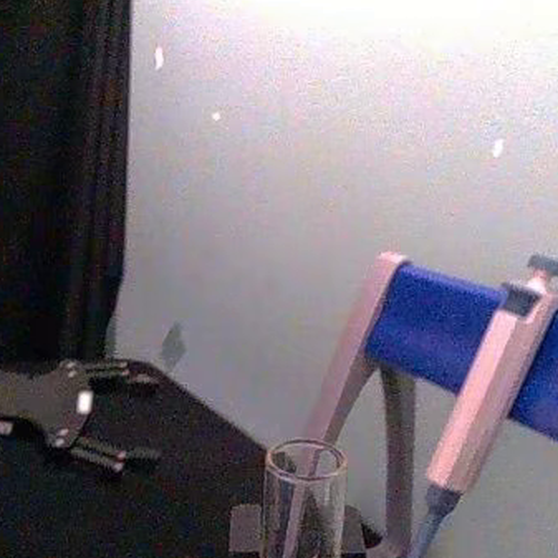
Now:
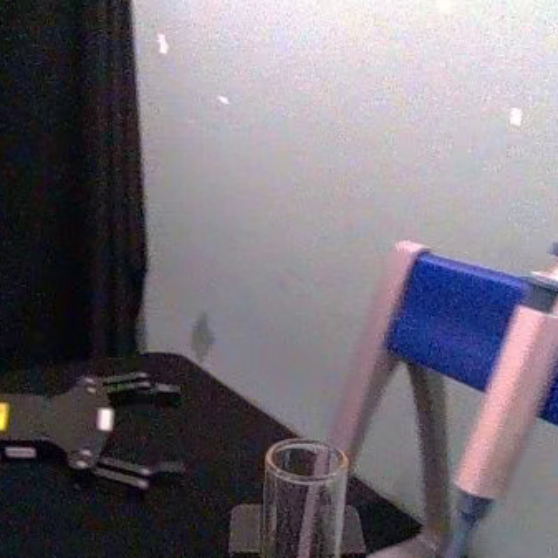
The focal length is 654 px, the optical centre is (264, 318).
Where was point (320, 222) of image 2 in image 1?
[303, 238]
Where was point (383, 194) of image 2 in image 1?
[366, 213]
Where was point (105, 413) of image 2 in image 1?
[84, 396]
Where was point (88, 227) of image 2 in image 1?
[69, 231]
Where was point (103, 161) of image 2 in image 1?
[90, 167]
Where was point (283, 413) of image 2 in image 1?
[252, 419]
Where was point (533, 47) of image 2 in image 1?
[517, 83]
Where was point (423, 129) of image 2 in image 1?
[408, 154]
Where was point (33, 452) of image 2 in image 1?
[10, 429]
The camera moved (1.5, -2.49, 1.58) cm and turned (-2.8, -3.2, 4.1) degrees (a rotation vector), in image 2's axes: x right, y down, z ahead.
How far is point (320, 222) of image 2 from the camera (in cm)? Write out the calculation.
In image 1: (303, 238)
Lens distortion: small
Corrected for the turn = (303, 238) rotated by (2.8, 3.2, -4.1) degrees = (333, 201)
Disparity in y = 201 − 222 = -21 px
Pixels from centre = 201 − 318 = -117 px
Depth = (focal length × move down − pixels from centre × move ahead) ÷ disparity = (654 × (-2.49) − (-117) × 1.58) ÷ (-21) = (-1628.46 − (-184.86)) ÷ (-21) = -1443.6 ÷ (-21) = 68.7 cm
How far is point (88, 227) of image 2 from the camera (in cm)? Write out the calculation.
In image 1: (69, 231)
Lens distortion: small
Corrected for the turn = (69, 231) rotated by (2.8, 3.2, -4.1) degrees = (100, 213)
Disparity in y = 213 − 227 = -14 px
Pixels from centre = 213 − 318 = -105 px
Depth = (focal length × move down − pixels from centre × move ahead) ÷ disparity = (654 × (-2.49) − (-105) × 1.58) ÷ (-14) = (-1628.46 − (-165.9)) ÷ (-14) = -1462.56 ÷ (-14) = 104.5 cm
